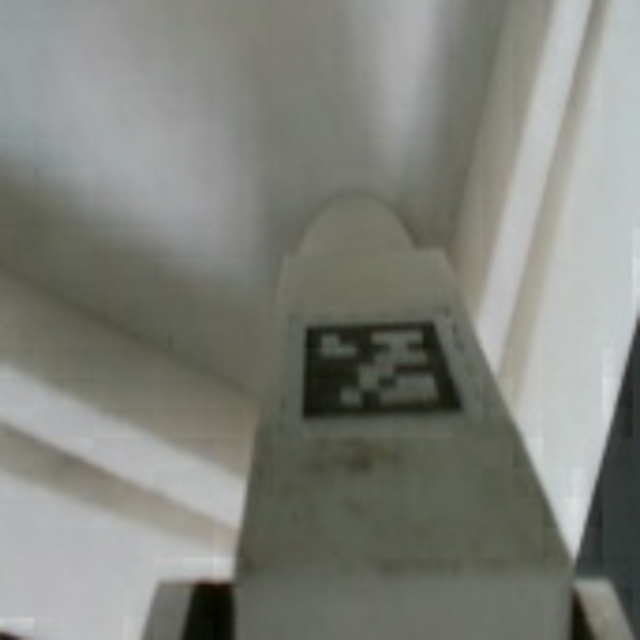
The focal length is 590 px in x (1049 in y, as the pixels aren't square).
Where along the depth axis is the spot at (54, 136), counting from the camera, in inches?
5.1 in.
Which is nearer to us in this shot, the spot at (615, 364) or the spot at (230, 301)?
The spot at (615, 364).
If I'm looking through this camera, how far away is the spot at (218, 233), in inches?
5.3 in.
distance from camera to the spot at (286, 129), in inches?
5.2 in.
Can you tell how far the spot at (200, 293) is from the camera, in inches?
5.4 in.
Tell me the distance between the spot at (593, 320) and the spot at (218, 233). Use inches.
3.1 in.
How far is the spot at (593, 320) from where the picture was taken, in inches?
4.5 in.
Distance from the spot at (230, 301) to the spot at (54, 136), in inches?
1.6 in.
